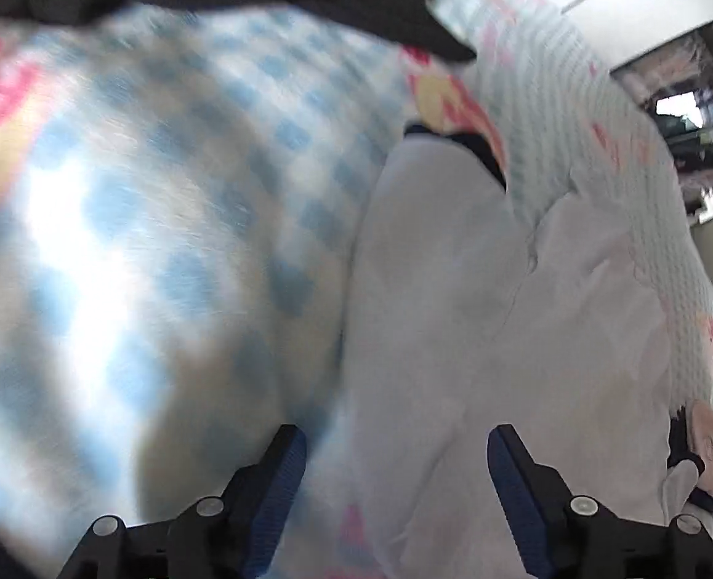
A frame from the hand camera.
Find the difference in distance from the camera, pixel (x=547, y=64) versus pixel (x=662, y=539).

Approximately 20.6 inches

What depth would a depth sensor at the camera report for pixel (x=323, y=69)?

Approximately 7.0 inches

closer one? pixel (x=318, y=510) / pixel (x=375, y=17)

Pixel (x=318, y=510)

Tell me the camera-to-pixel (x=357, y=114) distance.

Approximately 7.0 inches

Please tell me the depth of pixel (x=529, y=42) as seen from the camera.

Approximately 22.1 inches

